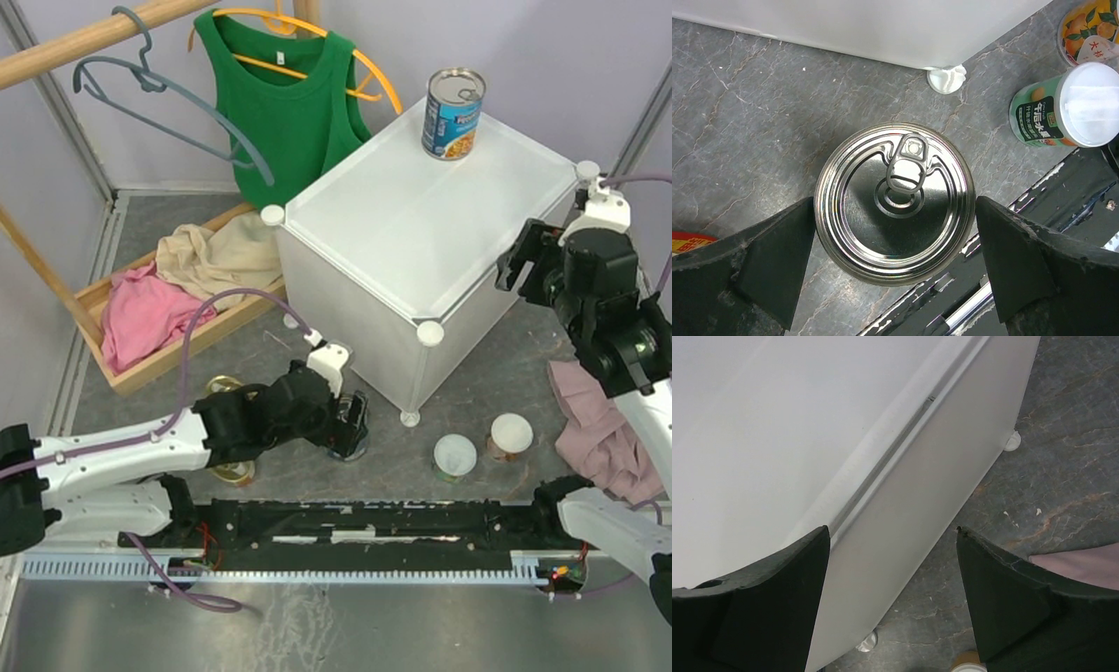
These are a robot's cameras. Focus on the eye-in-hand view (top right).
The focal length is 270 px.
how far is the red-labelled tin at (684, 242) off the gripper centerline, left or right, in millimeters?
left 151 millimeters
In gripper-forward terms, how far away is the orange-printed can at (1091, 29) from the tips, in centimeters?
about 17.9 centimeters
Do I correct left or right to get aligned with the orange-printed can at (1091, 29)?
right
